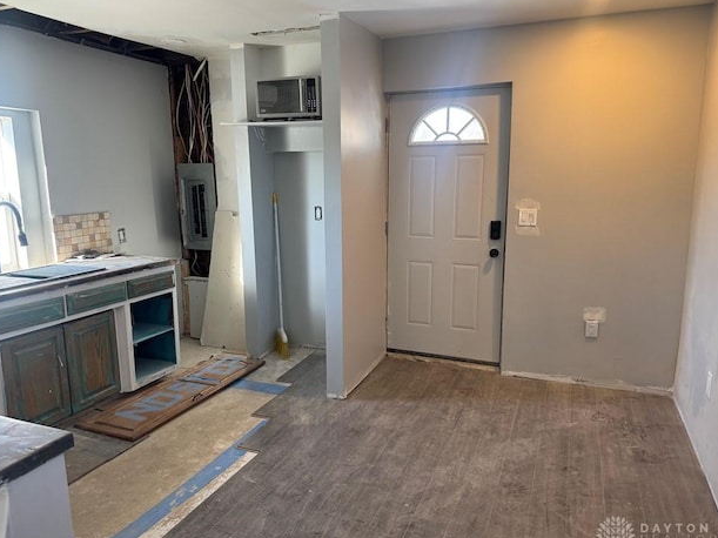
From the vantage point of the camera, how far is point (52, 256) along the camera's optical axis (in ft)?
12.0

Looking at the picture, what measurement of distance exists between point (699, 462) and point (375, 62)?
3162mm

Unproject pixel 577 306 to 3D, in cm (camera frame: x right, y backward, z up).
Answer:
(153, -351, -26)

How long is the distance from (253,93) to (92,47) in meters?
1.23

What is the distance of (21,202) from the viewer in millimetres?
3474

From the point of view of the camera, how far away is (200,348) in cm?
455

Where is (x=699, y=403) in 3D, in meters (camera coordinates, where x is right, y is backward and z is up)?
(1.85, -2.71, -0.73)

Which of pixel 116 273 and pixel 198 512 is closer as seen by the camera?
pixel 198 512

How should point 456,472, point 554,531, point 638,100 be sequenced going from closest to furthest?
1. point 554,531
2. point 456,472
3. point 638,100

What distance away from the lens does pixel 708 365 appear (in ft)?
8.63

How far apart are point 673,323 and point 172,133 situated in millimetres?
4347

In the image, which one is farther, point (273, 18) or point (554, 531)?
point (273, 18)

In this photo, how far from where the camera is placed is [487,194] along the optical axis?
3728mm

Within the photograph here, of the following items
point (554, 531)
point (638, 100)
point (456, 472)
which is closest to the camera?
point (554, 531)

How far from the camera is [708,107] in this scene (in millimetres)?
2937

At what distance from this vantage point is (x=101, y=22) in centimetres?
323

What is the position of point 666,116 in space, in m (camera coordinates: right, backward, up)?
(1.93, -3.14, 0.96)

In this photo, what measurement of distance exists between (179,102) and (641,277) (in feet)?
13.3

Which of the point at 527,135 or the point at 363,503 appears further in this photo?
the point at 527,135

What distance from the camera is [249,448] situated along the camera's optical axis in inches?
111

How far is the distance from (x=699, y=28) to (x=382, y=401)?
3.03 m

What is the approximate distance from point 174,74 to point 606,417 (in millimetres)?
4430

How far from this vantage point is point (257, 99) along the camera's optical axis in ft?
12.8
